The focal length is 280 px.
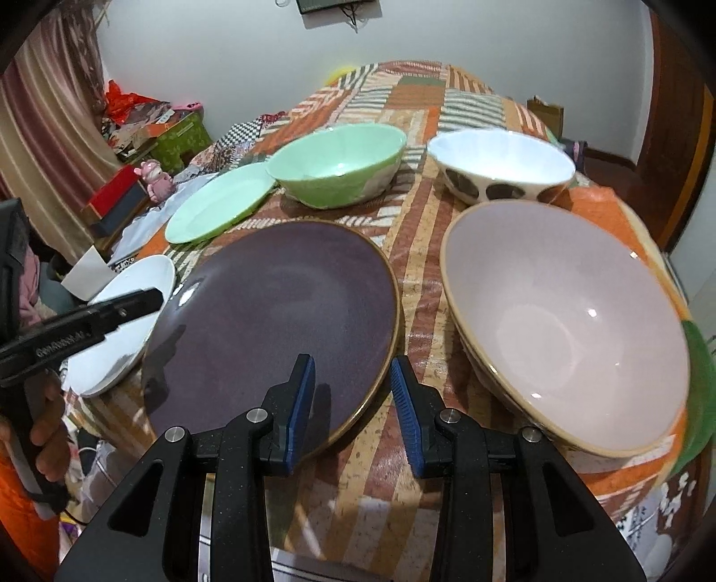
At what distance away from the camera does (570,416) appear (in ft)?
0.296

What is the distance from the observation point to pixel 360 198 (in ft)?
0.776

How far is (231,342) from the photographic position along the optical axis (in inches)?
6.26

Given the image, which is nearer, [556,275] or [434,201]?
[556,275]

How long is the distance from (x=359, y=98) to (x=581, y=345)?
589 mm

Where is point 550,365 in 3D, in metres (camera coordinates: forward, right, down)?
(0.119, 0.110, 0.037)

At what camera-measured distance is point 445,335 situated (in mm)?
142

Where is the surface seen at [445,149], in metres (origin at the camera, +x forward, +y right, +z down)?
(0.239, 0.096, -0.150)

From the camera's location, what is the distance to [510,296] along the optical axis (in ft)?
0.480

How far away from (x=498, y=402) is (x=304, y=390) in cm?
9.0

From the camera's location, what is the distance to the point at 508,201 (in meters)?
0.142

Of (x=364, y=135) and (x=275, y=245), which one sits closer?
(x=275, y=245)

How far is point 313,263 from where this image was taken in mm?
177

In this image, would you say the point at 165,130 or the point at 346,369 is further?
the point at 165,130

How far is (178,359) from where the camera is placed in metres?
0.158

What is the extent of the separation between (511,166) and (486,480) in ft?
0.994

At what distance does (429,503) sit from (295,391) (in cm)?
7.2
